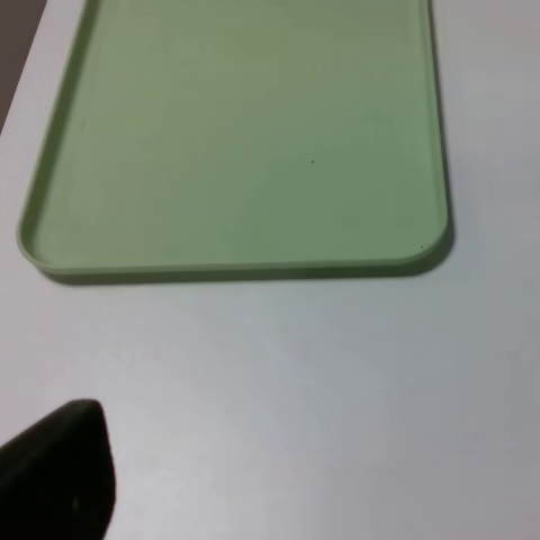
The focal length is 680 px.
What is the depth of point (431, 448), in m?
0.355
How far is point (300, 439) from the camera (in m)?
0.360
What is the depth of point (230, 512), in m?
0.342
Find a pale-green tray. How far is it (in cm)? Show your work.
Position in the image: (439, 168)
Opposite edges: (43, 141), (442, 141)
Apparent size = 442 - 43 = 399 px
True size ≈ 26.8 cm
Depth = focal length × true size / apparent size = 680 × 26.8 / 399 = 45.7 cm
